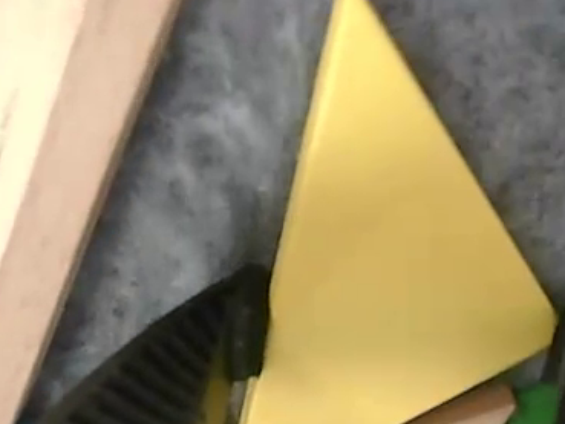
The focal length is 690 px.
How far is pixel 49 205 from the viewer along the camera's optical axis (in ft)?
0.33

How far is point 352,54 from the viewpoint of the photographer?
92mm

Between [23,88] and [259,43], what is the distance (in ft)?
0.11

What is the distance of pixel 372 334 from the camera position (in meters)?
0.11

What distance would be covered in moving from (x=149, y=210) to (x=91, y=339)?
29 millimetres

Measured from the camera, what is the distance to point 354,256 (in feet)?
0.35

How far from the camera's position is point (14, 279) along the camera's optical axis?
10.7cm

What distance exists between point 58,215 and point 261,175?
0.03 meters

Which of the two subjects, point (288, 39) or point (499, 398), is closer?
point (288, 39)

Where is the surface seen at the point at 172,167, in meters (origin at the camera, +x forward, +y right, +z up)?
(0.107, -0.017, 0.007)

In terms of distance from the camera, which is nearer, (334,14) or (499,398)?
(334,14)

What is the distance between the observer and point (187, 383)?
9.5 centimetres

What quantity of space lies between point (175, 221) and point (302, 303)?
0.079ft

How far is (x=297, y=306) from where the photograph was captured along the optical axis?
11.1 cm

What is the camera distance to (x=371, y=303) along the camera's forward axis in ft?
0.36

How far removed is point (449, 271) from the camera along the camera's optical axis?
10.6cm

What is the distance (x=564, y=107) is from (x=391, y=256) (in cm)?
3.3

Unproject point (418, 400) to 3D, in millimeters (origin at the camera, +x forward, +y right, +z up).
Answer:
(118, 23, -31)

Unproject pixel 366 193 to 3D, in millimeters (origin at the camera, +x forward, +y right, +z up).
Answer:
(100, 12, 3)

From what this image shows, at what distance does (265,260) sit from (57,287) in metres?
0.03

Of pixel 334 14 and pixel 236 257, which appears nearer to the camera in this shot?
pixel 334 14
